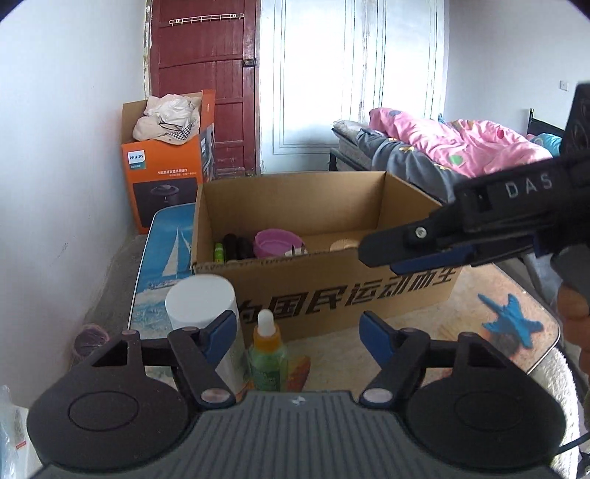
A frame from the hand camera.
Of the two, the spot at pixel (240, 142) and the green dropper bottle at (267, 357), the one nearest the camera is the green dropper bottle at (267, 357).
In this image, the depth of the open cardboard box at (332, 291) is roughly 0.253 m.
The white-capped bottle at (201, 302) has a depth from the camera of 0.177 m.
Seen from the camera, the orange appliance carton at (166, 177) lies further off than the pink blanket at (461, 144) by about 0.399 m.
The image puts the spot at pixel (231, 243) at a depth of 0.402 m.
